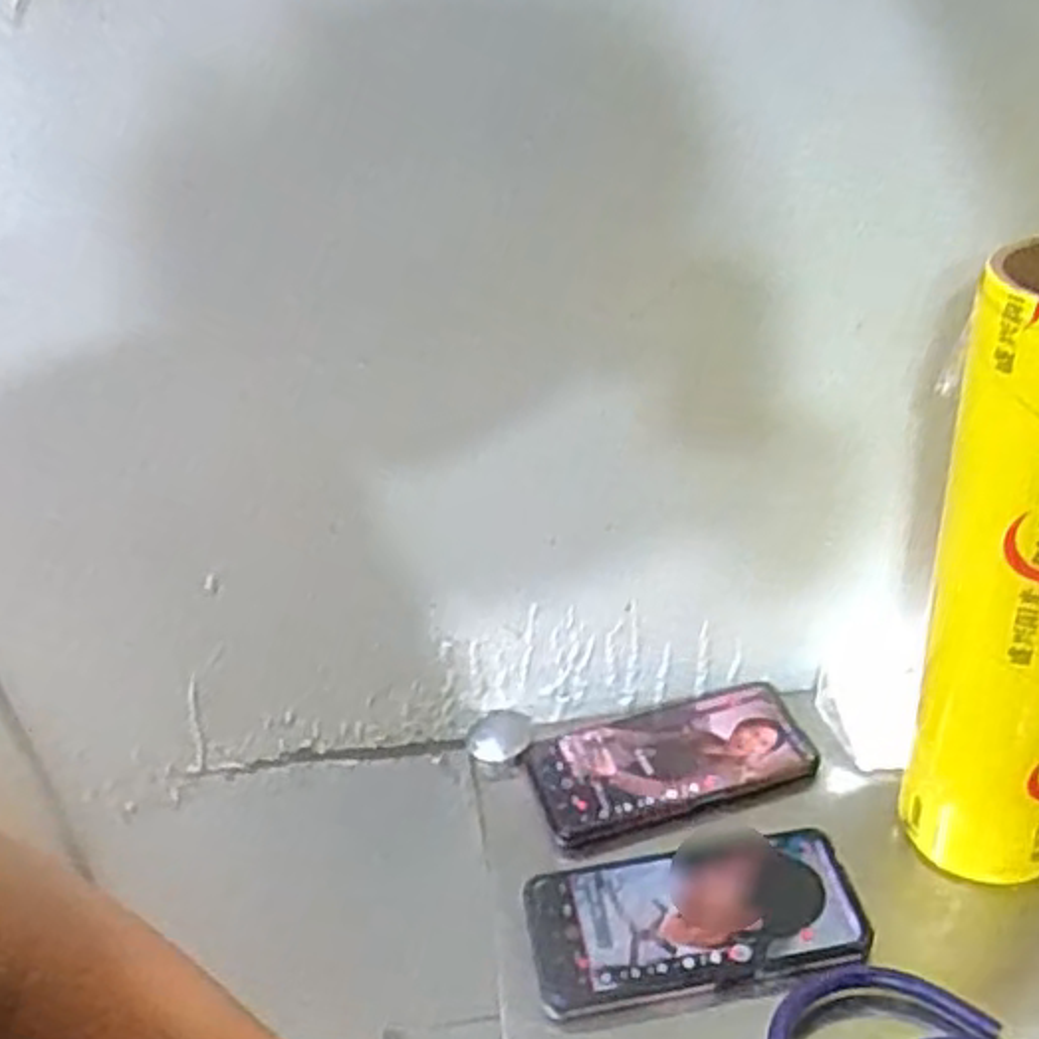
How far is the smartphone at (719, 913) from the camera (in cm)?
57.3
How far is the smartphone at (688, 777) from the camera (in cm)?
65.7
